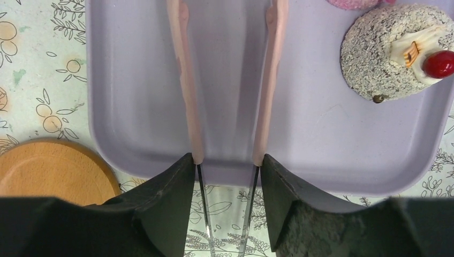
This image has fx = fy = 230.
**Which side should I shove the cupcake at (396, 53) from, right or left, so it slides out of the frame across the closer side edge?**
Left.

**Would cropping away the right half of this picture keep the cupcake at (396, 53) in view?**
No.

